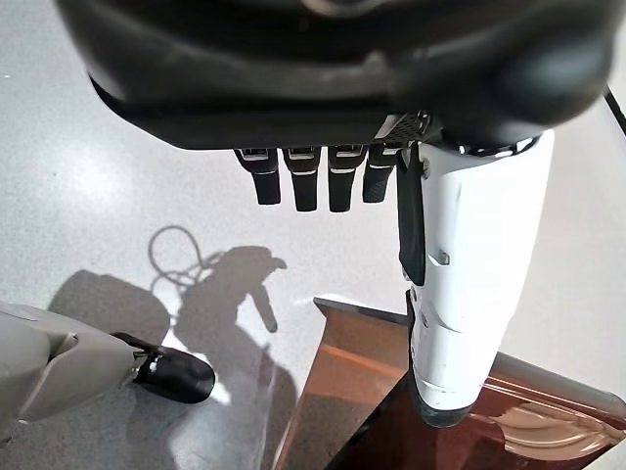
From the look of it, the point at [76, 255] is 49.8cm from the camera.
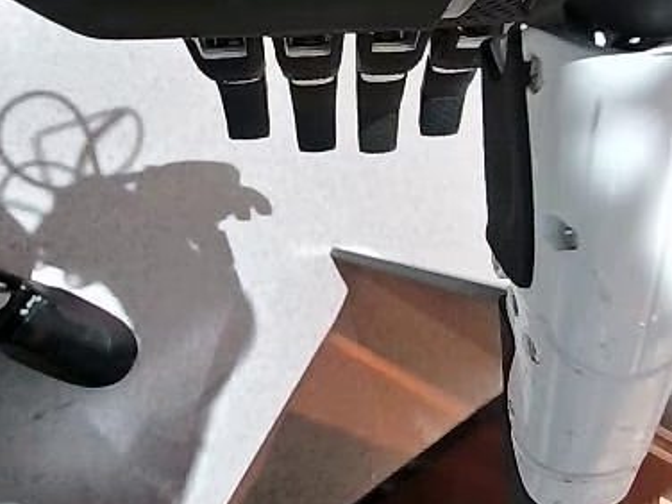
From the look of it, the point at [428, 186] is 65.4cm from the camera.
